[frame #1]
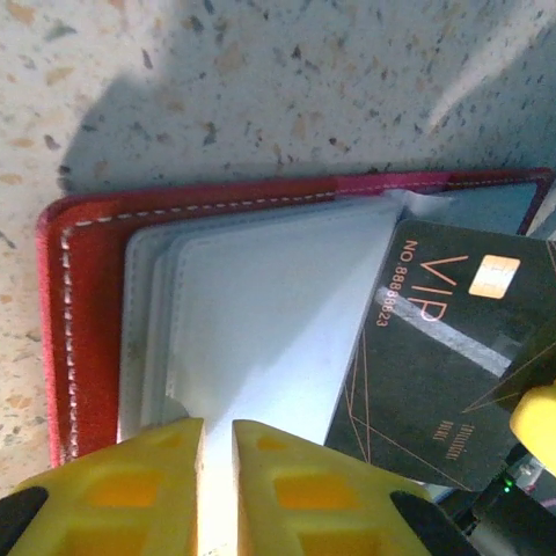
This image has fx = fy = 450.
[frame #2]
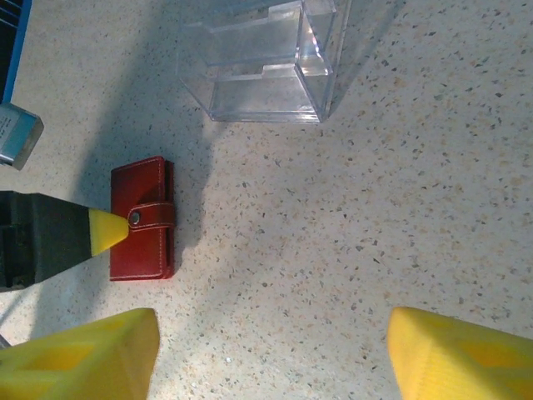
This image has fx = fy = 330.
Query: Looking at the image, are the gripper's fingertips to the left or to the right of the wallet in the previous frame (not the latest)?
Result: Right.
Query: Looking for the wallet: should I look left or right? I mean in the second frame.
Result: Left.
